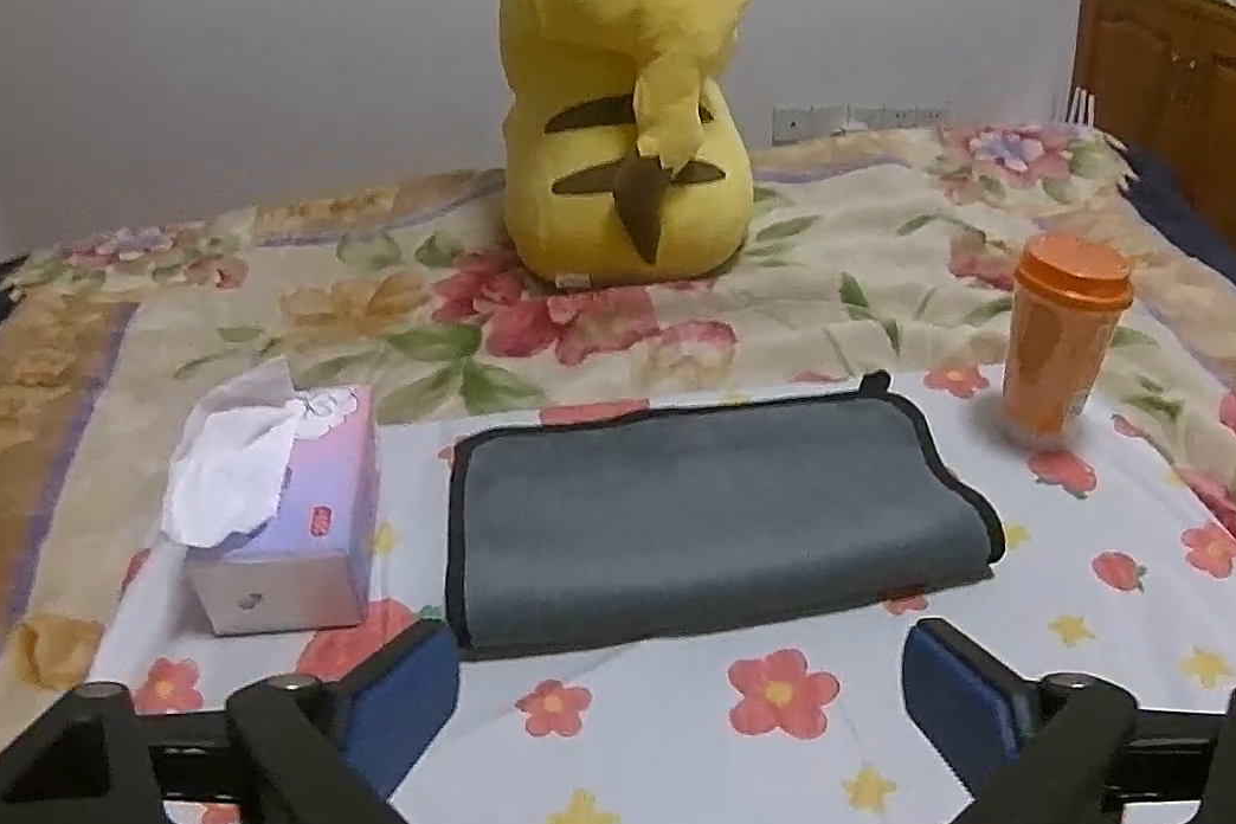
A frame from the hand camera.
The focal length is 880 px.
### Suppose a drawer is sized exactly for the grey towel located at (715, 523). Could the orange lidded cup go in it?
yes

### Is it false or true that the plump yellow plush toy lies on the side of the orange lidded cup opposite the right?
true

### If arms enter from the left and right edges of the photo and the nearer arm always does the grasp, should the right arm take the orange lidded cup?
yes

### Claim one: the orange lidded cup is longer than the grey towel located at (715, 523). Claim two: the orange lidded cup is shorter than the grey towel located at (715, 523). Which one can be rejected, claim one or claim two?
claim one

